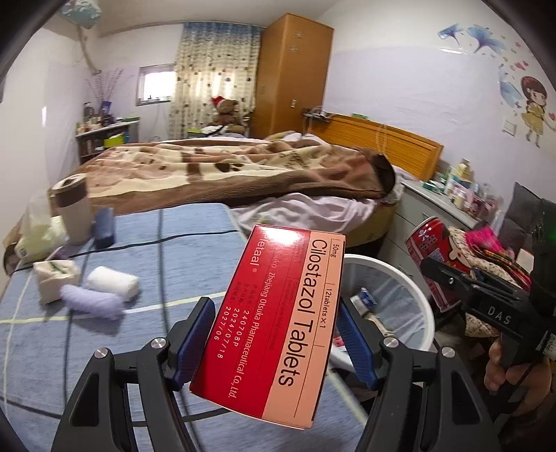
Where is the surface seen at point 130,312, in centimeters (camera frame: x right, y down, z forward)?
(-19.4, 9.1, 22.7)

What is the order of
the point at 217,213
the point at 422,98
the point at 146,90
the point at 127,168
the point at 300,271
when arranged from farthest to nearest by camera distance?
the point at 146,90 → the point at 422,98 → the point at 127,168 → the point at 217,213 → the point at 300,271

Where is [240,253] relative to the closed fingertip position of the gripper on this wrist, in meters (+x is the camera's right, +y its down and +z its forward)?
(-0.059, -0.019, 0.230)

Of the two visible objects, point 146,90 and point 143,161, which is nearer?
point 143,161

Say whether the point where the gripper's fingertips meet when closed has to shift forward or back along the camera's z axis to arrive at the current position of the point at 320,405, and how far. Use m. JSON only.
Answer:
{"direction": "forward", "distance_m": 0.041}

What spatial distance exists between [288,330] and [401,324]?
0.349 meters

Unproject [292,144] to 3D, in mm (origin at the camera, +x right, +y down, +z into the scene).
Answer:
(100, -611, 1204)

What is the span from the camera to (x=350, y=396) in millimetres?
180

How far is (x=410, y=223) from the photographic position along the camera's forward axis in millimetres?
813

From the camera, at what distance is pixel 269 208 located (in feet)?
2.192

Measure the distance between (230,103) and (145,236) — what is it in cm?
242.6

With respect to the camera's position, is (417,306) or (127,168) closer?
(417,306)

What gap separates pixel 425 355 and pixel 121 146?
6.121ft

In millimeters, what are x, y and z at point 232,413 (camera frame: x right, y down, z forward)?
(-42, 164, 156)

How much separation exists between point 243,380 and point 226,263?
266mm

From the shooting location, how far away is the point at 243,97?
2.133 m

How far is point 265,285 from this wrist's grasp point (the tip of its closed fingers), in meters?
0.026

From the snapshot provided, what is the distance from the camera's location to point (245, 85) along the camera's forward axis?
2.047m

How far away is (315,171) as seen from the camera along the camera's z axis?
0.849 m

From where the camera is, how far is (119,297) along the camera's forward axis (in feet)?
0.701

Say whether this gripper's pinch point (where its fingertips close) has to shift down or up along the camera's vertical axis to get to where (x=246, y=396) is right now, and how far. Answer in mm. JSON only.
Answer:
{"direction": "down", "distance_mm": 31}

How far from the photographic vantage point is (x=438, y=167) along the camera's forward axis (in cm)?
94.4

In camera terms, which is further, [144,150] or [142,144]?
[142,144]

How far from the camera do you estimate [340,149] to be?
0.988 metres

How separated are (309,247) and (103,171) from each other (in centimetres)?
116.5

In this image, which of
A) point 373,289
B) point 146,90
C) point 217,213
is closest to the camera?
point 373,289

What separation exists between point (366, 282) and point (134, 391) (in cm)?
42.6
